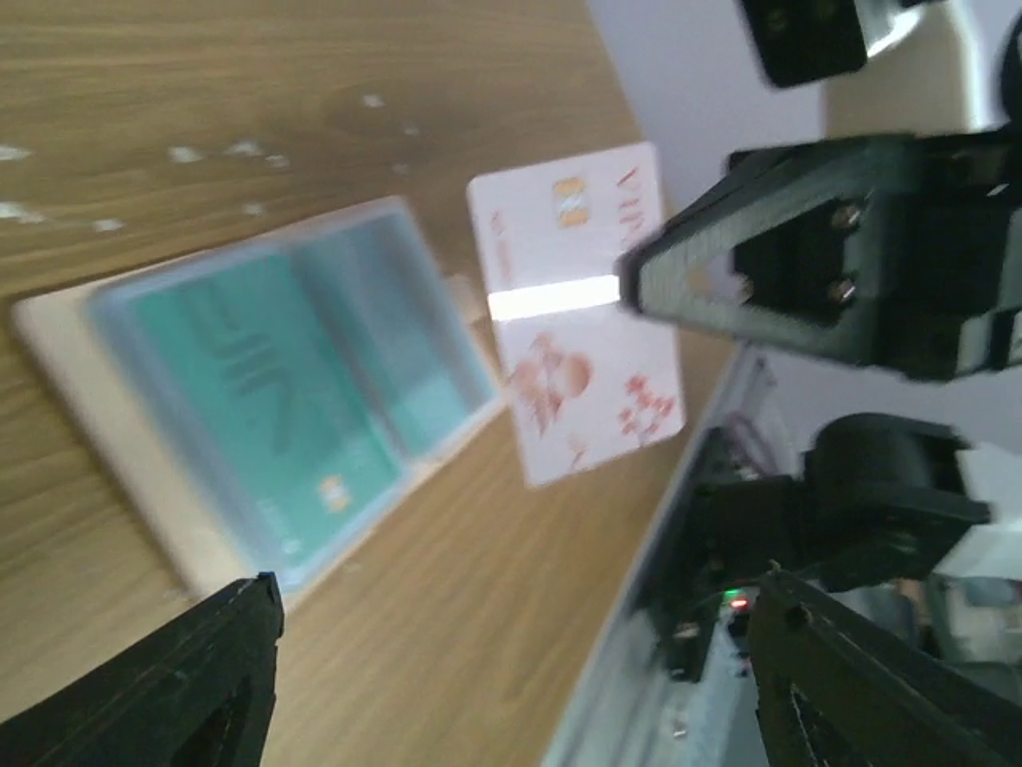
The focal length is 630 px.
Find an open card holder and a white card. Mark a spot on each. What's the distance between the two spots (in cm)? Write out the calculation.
Open card holder: pixel (98, 398), depth ≈ 15.9 cm
White card: pixel (577, 320), depth ≈ 17.2 cm
Gap in the image plane ≈ 12.6 cm
Depth gap = 17.2 - 15.9 = 1.3 cm
Straight-line distance = sqrt(gap in the image plane^2 + depth gap^2) = sqrt(12.6^2 + 1.3^2) = 12.7 cm
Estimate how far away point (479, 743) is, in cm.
22.9
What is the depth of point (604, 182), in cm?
16.6
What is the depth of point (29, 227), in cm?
15.8
